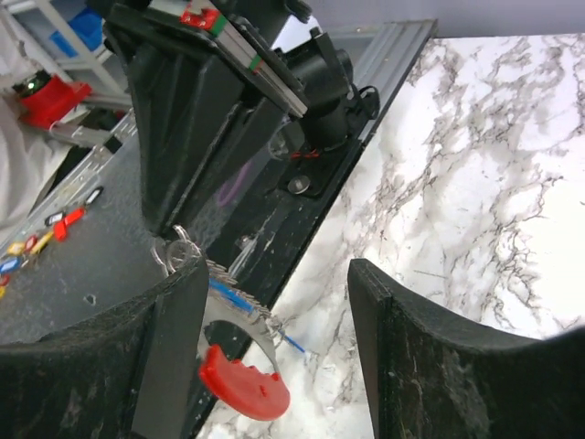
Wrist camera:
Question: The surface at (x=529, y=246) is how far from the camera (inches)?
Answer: 13.1 in

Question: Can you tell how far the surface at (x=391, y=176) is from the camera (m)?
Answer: 0.440 m

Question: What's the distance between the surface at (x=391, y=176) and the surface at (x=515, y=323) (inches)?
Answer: 8.2 in

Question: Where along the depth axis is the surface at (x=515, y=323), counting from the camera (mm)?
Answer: 301 mm

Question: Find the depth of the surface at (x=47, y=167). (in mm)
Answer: 967 mm

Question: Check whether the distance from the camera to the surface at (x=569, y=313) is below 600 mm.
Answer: yes

